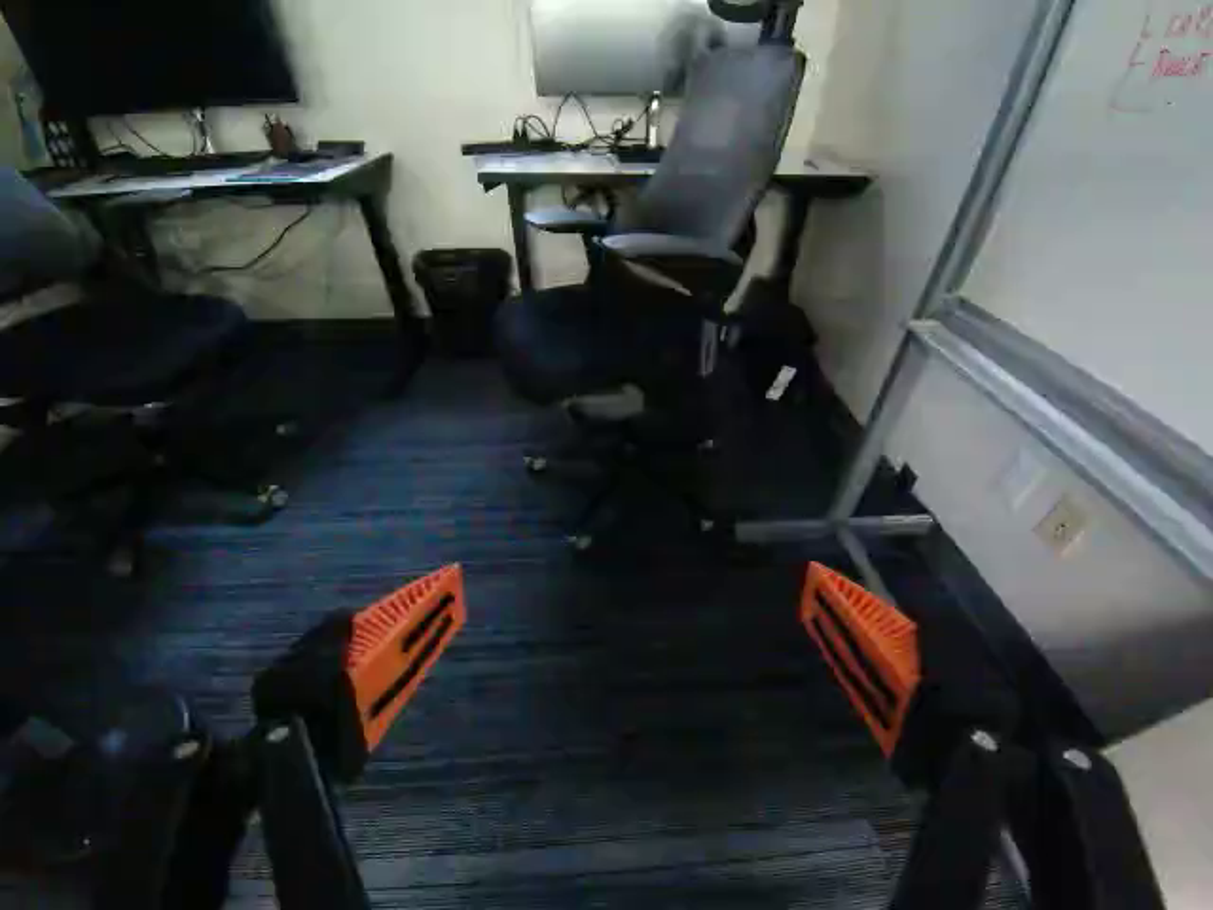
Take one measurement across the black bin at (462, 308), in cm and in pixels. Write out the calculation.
Real span ≈ 43.6 cm
Opposite edges: (462, 249), (462, 355)
Span in pixels = 355 - 249 = 106 px
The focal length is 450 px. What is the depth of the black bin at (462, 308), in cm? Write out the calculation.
Depth = focal length × real span / span in pixels = 450 × 43.6 / 106 = 185.1 cm
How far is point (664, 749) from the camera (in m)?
0.883
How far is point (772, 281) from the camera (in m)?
2.057
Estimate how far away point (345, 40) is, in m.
1.499
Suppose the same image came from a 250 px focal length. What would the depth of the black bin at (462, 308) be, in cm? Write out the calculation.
Depth = focal length × real span / span in pixels = 250 × 43.6 / 106 = 102.8 cm
